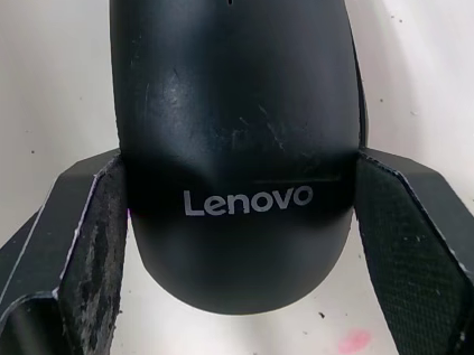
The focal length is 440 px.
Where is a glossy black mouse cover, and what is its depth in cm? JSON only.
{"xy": [238, 86], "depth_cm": 8.6}
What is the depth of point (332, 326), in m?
0.115
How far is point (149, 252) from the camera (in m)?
0.094
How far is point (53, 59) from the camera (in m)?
0.128
